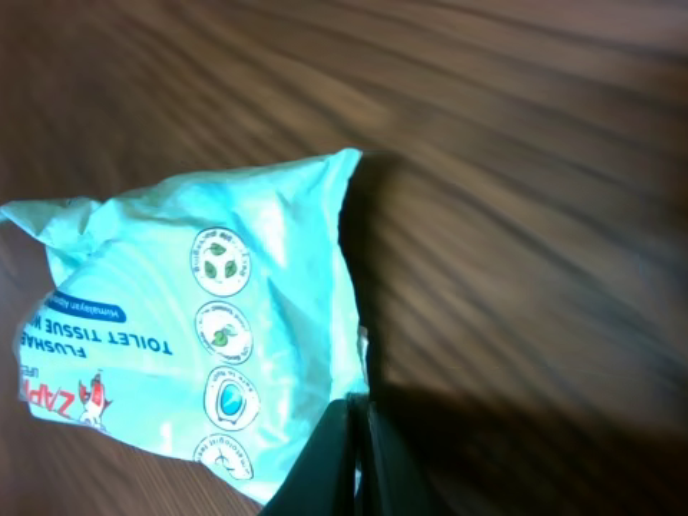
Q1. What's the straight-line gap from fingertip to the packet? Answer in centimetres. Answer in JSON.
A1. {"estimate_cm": 4.0}

